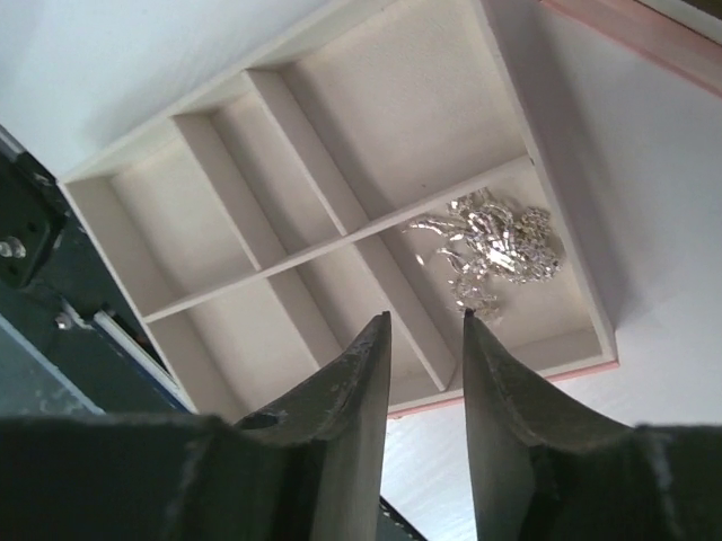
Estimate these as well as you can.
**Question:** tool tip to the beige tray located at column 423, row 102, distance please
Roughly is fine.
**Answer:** 10 cm.

